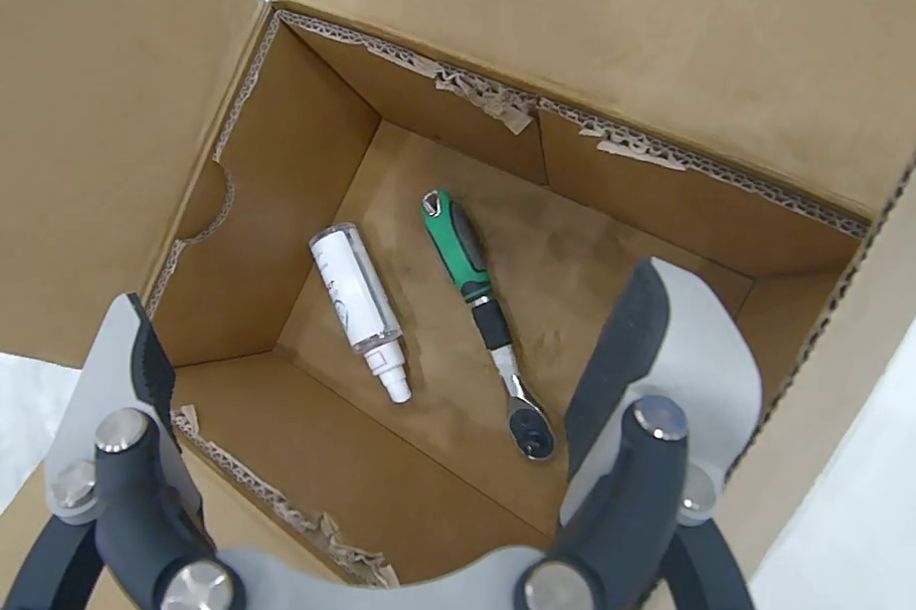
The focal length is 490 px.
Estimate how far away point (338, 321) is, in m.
0.418
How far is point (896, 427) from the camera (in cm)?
27.4
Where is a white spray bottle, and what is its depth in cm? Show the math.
Position in the image: (356, 311)
Edge pixels: (329, 228), (403, 402)
Apparent span = sqrt((403 - 329)^2 + (402 - 228)^2) = 189 px
Actual span ≈ 14.5 cm
Depth = focal length * actual span / apparent span = 490 * 14.5 / 189 = 37.6 cm
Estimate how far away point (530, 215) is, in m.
0.359
